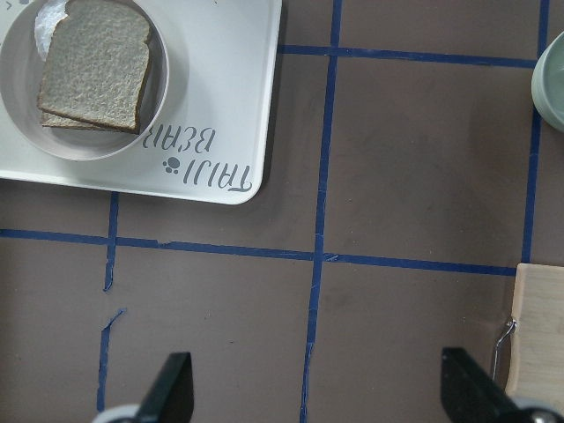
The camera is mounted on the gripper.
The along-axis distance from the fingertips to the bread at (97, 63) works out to 30.4 centimeters.
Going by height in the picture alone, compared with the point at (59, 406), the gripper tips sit higher.
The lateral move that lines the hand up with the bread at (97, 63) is 21.7 centimeters to the left.
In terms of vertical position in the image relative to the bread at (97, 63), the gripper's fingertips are further down.
